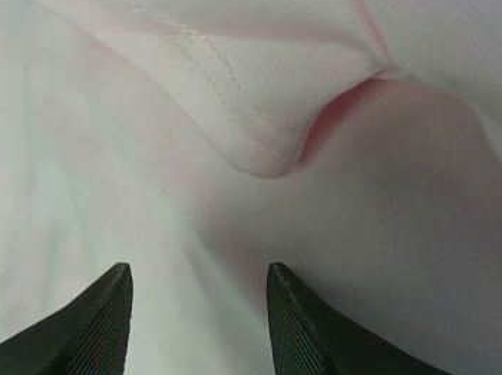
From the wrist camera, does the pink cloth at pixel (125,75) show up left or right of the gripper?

I'm going with left.

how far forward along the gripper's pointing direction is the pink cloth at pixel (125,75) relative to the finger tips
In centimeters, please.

I'd say 6.0 centimeters.

